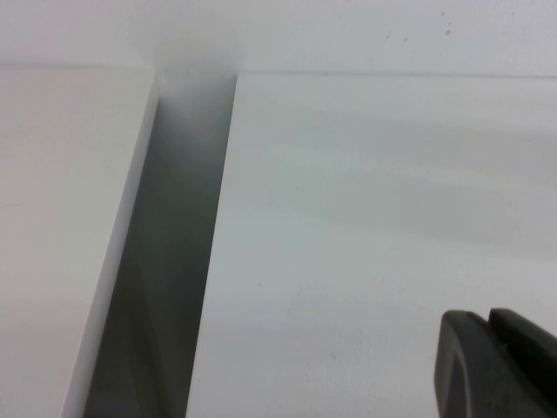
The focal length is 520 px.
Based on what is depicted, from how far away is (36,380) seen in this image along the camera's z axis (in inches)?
11.53

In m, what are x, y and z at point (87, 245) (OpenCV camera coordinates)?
(-0.133, 0.021, 0.375)

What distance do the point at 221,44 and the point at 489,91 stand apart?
0.289 m

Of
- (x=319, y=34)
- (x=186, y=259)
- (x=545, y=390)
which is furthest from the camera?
(x=186, y=259)

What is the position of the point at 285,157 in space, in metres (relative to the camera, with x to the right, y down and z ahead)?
(0.009, -0.052, 0.463)

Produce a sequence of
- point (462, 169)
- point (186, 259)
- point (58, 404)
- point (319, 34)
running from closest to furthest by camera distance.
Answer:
1. point (58, 404)
2. point (462, 169)
3. point (319, 34)
4. point (186, 259)

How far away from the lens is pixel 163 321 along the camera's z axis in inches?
28.68

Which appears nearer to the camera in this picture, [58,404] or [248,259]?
[58,404]

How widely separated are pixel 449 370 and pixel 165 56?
0.525 metres

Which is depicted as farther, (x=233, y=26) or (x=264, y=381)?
(x=233, y=26)

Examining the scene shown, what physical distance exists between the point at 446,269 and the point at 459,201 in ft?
0.262

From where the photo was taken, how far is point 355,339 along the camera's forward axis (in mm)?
315

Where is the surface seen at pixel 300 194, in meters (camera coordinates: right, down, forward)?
(0.021, -0.017, 0.423)

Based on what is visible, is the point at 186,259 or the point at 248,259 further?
the point at 186,259

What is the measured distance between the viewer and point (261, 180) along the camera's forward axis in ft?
1.431

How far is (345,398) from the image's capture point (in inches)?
11.21

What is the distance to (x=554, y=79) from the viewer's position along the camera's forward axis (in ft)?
1.940

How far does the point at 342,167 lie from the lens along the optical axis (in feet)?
1.482

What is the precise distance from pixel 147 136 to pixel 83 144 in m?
0.065

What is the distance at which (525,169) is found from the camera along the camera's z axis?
45.0 centimetres

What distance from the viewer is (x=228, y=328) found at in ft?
1.051

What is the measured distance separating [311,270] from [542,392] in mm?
275

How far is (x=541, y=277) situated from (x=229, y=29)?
0.378 metres
